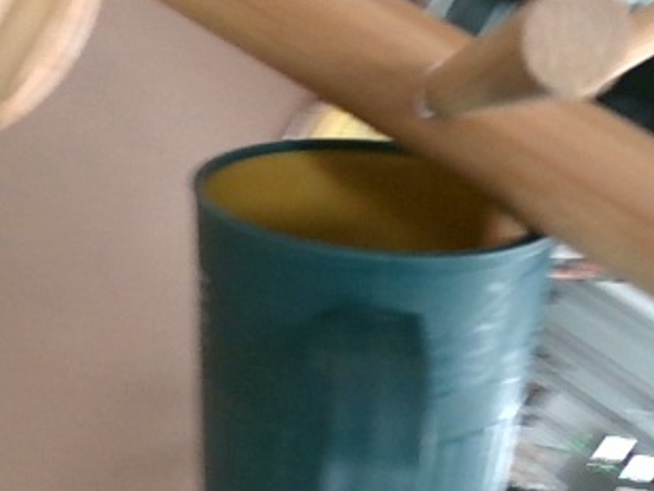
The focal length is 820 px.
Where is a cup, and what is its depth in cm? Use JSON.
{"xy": [369, 403], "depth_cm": 14.1}
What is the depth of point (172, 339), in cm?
75.5
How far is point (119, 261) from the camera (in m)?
0.58
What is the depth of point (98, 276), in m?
0.57
